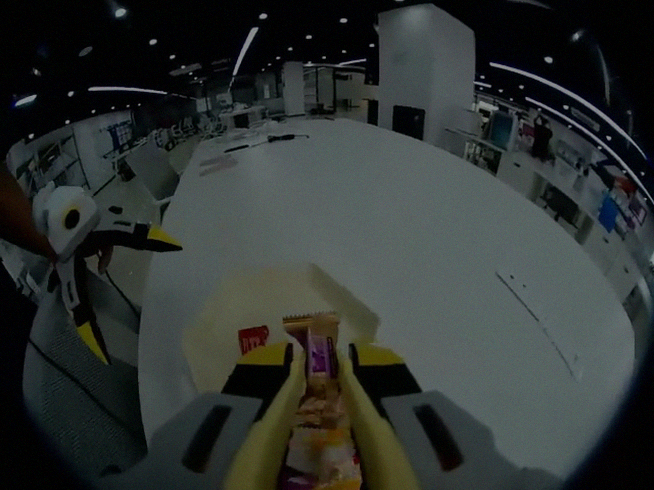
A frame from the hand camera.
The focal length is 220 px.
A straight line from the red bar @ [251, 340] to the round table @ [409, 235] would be 12 inches long.
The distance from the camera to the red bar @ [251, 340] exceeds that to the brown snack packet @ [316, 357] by 4 inches.
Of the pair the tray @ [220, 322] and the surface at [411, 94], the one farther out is the surface at [411, 94].
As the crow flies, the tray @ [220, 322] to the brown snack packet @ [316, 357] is 7 inches.
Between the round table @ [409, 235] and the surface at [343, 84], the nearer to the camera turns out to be the round table @ [409, 235].
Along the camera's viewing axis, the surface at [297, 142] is 35 inches out.
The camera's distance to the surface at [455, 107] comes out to 79 inches.
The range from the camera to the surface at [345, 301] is 10 inches.
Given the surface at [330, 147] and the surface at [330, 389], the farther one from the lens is the surface at [330, 147].
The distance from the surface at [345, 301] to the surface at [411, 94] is 118 inches.
